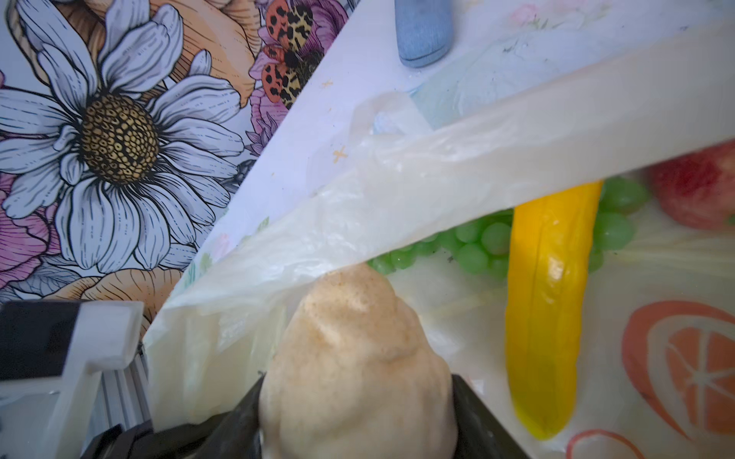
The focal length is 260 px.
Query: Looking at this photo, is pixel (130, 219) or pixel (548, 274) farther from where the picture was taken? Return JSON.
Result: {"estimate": "pixel (130, 219)"}
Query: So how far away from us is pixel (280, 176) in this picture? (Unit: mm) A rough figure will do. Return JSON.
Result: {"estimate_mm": 357}
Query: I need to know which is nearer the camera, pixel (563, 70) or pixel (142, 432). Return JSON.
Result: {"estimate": "pixel (142, 432)"}
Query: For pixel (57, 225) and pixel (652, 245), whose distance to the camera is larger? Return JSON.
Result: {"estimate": "pixel (57, 225)"}
